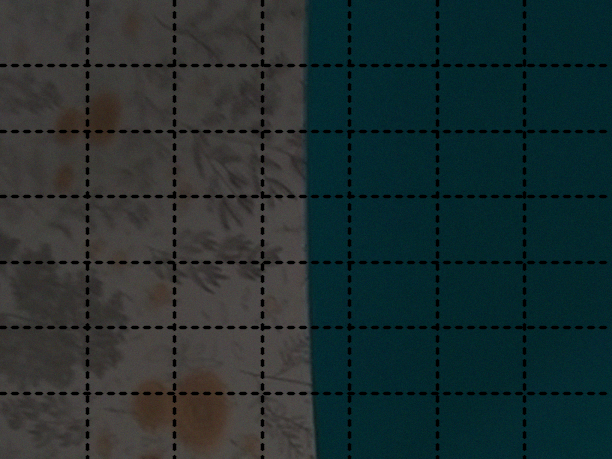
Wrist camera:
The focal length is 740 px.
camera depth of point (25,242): 56.1 cm.
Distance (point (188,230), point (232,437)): 12.7 cm.
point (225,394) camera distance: 41.6 cm.
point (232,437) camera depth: 40.8 cm.
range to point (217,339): 42.5 cm.
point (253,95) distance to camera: 43.7 cm.
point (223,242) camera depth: 43.5 cm.
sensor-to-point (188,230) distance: 45.3 cm.
